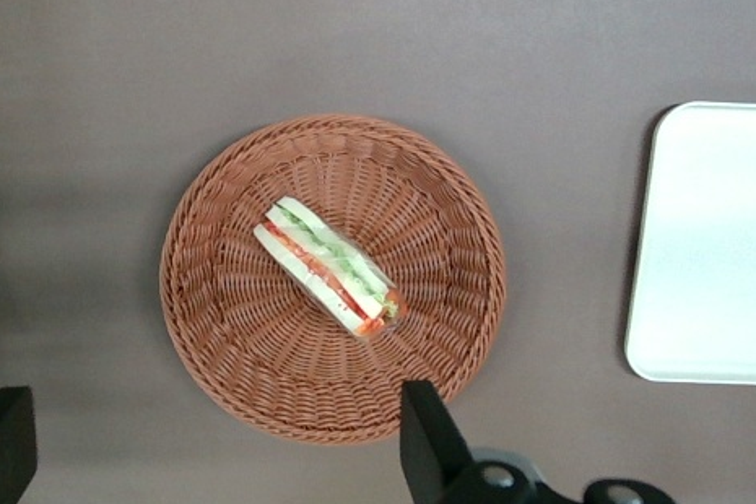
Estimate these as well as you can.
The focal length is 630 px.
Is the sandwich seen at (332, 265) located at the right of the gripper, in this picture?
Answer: yes
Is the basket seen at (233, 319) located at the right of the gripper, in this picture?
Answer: no
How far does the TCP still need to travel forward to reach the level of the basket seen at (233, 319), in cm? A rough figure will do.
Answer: About 40 cm.
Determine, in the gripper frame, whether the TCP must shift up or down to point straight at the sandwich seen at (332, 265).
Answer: Go down.
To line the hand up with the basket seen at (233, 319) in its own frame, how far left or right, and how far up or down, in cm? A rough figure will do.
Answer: Move the gripper 5 cm to the left and 15 cm down.
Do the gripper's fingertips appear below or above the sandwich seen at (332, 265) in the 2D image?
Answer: In the 2D image, the gripper's fingertips are below the sandwich seen at (332, 265).
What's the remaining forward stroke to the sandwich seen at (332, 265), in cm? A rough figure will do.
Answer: Estimated 32 cm.
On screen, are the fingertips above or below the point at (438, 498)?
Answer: The fingertips appear above the point at (438, 498) in the picture.
